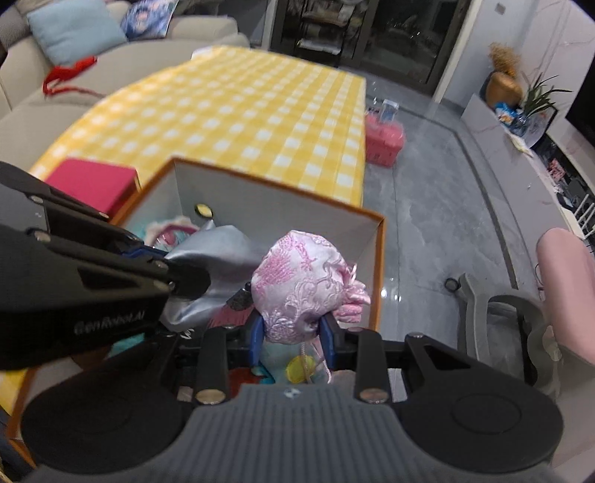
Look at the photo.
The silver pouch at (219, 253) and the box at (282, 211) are 11.8 cm apart.
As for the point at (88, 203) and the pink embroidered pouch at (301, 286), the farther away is the point at (88, 203).
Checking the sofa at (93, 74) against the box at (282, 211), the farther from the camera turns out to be the sofa.
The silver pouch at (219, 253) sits 15.0 cm from the camera.
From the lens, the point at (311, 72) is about 74.4 cm away.
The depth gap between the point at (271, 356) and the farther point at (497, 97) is 124.6 cm.
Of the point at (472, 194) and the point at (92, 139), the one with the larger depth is the point at (472, 194).
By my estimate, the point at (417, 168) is 125.5 cm from the camera.
